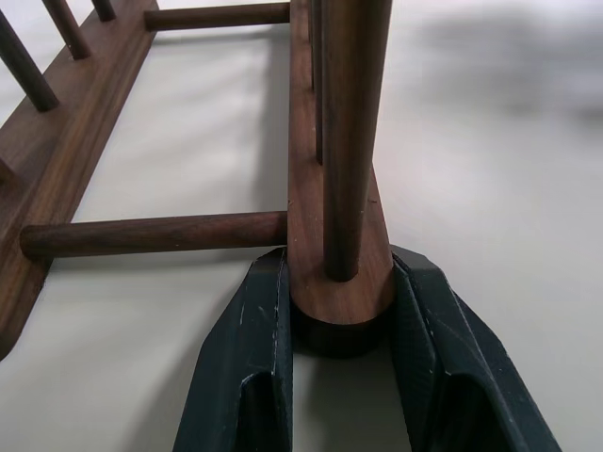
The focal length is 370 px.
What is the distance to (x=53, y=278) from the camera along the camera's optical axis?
0.106 meters

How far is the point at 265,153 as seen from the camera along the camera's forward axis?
137mm

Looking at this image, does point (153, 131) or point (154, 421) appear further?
point (153, 131)

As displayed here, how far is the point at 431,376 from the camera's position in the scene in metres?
0.062

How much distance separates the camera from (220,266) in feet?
0.344

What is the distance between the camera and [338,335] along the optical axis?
0.079 m

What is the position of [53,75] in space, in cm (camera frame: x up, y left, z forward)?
(6.0, 9.9, 14.6)

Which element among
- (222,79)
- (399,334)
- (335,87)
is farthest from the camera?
(222,79)

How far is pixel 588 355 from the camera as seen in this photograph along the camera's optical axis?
0.086m

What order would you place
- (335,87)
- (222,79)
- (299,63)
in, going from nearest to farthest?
(335,87) < (299,63) < (222,79)

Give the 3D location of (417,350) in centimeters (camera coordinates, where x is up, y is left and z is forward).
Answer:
(-2.2, -2.1, 6.7)

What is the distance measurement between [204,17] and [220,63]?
2.5 cm

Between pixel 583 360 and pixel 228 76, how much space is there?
16.9 cm

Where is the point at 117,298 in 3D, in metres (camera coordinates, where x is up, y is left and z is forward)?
(-0.020, 0.051, 0.101)

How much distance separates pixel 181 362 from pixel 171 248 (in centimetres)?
2.9

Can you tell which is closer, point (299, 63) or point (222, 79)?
point (299, 63)

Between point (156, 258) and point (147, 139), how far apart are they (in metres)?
0.064

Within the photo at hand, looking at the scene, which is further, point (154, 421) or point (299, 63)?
point (299, 63)

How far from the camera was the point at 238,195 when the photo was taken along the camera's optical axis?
0.407 ft

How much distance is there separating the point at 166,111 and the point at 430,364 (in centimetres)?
14.7

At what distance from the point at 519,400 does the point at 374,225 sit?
47 mm

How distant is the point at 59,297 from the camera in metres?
0.103

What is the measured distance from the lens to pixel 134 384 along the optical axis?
8.6 centimetres
